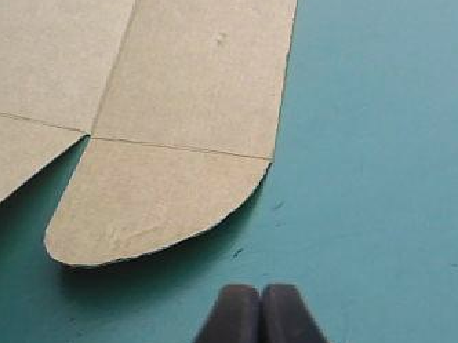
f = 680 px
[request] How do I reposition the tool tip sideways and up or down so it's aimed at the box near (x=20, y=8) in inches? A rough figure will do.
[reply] Left: 6 inches / up: 0 inches.
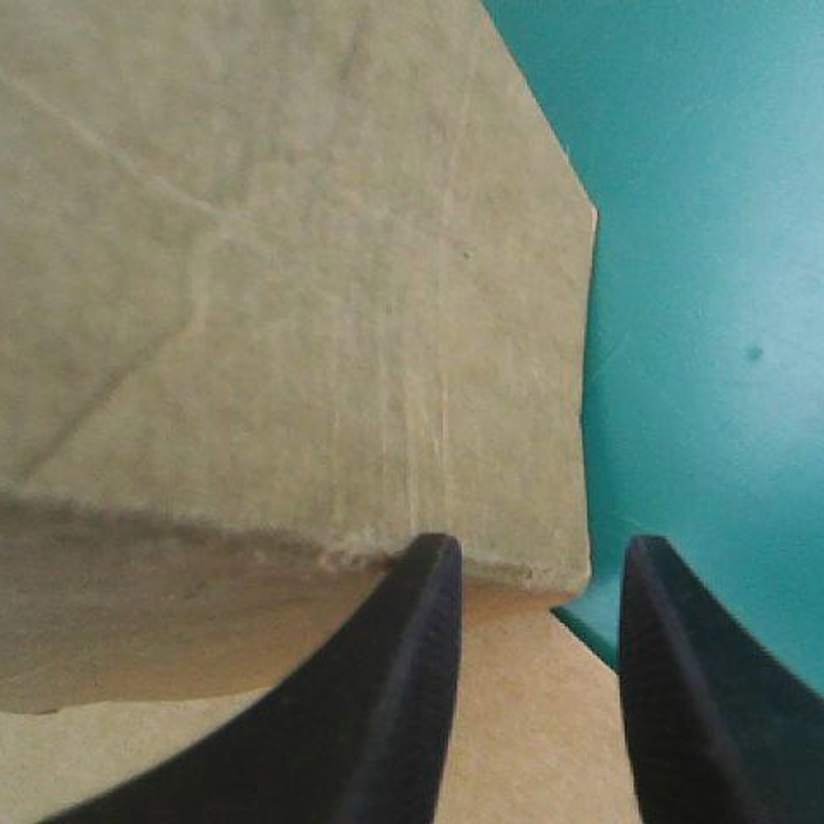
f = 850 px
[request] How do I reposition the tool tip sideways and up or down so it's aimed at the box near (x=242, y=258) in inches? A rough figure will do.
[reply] Left: 1 inch / up: 2 inches.
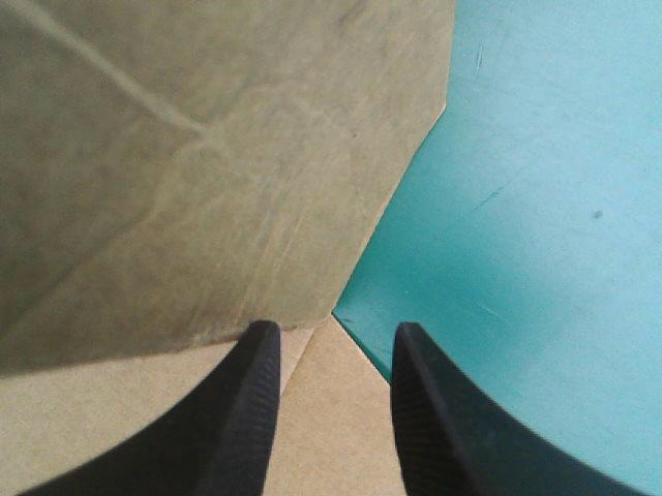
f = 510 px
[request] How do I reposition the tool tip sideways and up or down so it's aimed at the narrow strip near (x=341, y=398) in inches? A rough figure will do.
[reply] Right: 0 inches / down: 3 inches.
